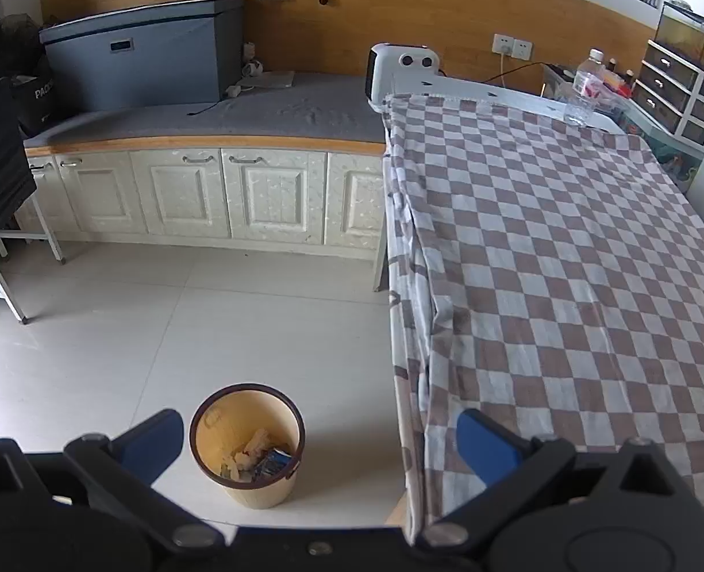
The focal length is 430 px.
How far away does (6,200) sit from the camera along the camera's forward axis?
1.05 metres

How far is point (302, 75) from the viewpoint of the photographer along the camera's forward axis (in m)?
1.54

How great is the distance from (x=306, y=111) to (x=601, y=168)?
901 millimetres

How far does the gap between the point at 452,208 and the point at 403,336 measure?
0.25m

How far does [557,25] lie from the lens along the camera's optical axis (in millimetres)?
1345

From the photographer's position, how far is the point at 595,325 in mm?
448

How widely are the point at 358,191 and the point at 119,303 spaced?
906 mm

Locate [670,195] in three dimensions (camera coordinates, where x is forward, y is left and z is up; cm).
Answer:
(73.9, -70.8, 20.9)

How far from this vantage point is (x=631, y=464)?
72mm

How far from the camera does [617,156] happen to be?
826 mm

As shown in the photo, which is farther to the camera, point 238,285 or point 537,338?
point 238,285

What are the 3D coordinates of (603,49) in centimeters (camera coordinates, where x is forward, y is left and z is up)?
(137.4, -107.6, 100.7)

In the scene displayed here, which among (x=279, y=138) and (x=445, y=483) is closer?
(x=445, y=483)

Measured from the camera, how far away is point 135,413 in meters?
1.06

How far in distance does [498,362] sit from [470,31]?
1.51 m

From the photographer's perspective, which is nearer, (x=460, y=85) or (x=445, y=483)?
(x=445, y=483)

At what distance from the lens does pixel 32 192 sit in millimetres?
1186

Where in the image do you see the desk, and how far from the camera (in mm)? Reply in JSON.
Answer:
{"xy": [561, 276], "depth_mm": 502}
